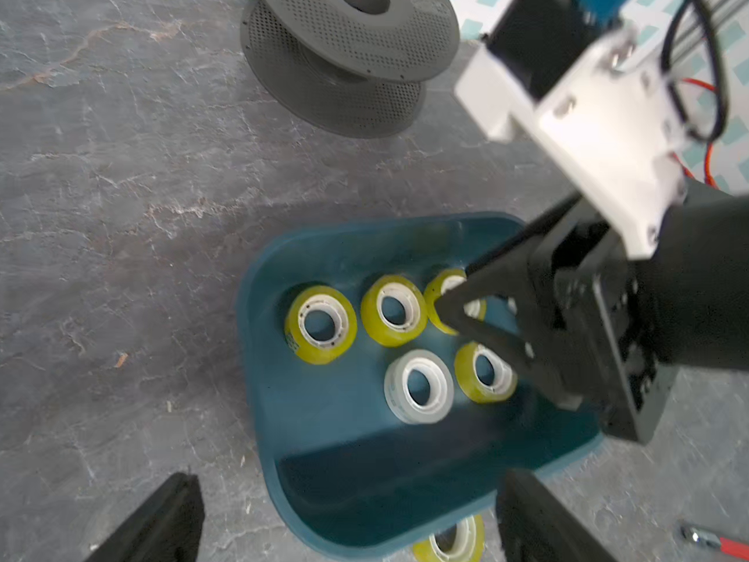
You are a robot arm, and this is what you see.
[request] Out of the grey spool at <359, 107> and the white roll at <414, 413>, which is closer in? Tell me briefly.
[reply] The white roll is closer to the camera.
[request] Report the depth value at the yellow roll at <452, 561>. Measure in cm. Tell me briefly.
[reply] Approximately 24.2 cm.
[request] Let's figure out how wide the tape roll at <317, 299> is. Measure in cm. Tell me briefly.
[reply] 4.8 cm or so.
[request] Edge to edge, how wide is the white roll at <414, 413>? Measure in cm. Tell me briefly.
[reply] roughly 5.1 cm
